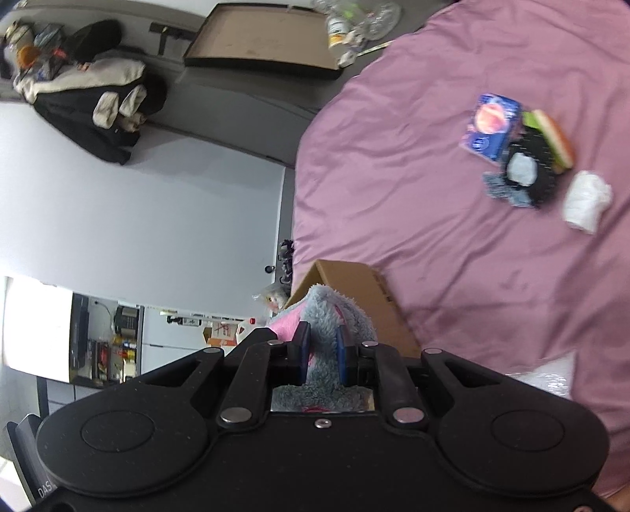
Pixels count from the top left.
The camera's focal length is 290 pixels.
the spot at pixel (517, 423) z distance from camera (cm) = 4.5
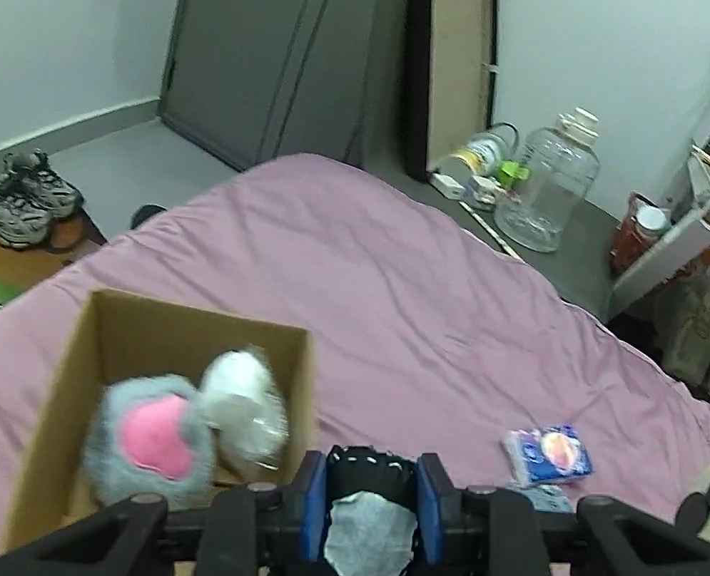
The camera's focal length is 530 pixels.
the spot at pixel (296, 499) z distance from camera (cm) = 10.2
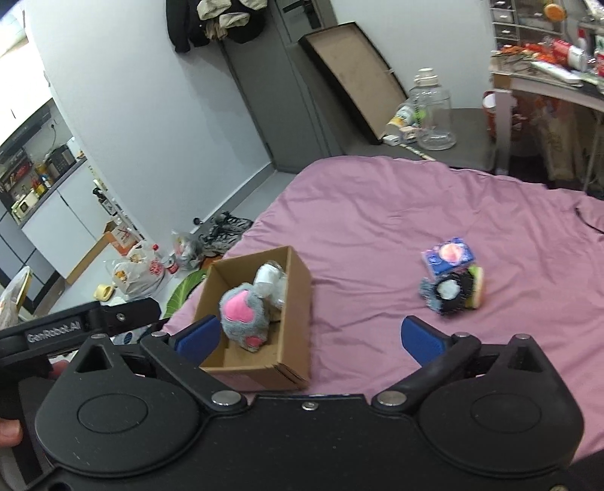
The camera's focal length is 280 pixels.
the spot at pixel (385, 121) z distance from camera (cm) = 86.0
